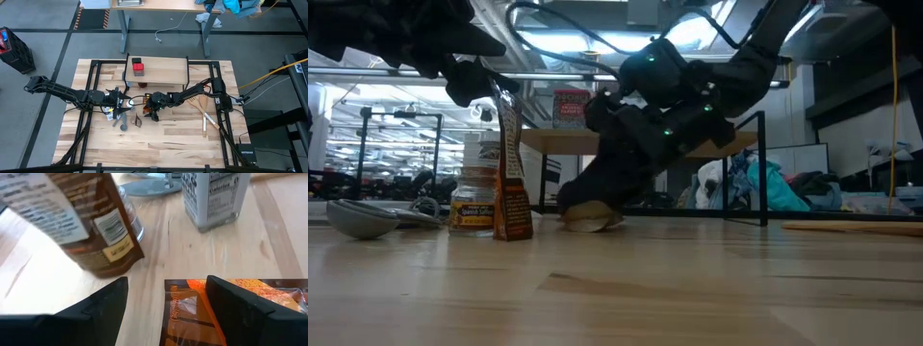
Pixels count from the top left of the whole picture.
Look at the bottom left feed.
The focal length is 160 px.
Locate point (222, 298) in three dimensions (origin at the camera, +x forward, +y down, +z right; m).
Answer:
(0.086, 0.022, 0.038)

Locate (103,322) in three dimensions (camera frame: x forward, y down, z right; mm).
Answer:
(67, 28, -22)

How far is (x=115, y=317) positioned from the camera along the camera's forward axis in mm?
81

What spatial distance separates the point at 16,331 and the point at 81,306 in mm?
30

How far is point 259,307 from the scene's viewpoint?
63 mm

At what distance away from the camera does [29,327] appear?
3.4cm

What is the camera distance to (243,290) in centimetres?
8.2

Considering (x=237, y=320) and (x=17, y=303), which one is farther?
(x=17, y=303)

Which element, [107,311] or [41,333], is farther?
[107,311]

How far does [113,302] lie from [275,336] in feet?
0.220

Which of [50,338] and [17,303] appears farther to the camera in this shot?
[17,303]

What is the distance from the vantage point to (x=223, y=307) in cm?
8.6

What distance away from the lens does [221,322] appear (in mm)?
88

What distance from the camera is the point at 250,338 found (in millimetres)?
66

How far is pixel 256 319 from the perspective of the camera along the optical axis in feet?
0.206
